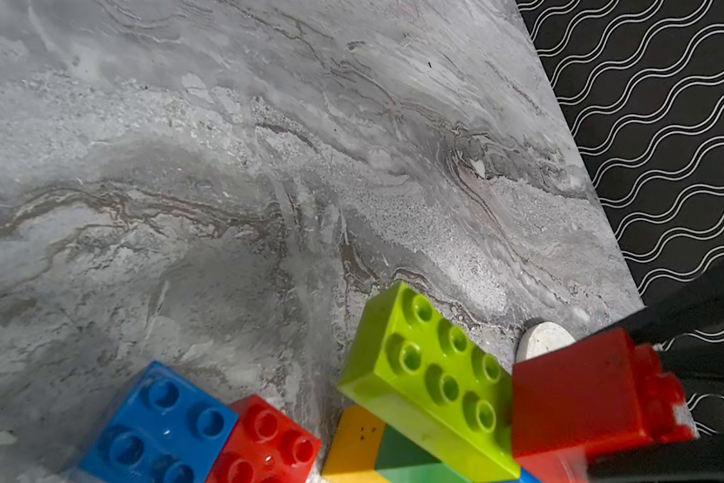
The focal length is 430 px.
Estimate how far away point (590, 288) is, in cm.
48.6
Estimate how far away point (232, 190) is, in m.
0.21
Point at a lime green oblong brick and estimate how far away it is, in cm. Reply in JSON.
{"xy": [420, 375], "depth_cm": 12.6}
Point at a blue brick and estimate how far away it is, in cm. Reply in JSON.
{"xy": [167, 432], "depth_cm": 12.7}
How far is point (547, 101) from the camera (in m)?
0.60
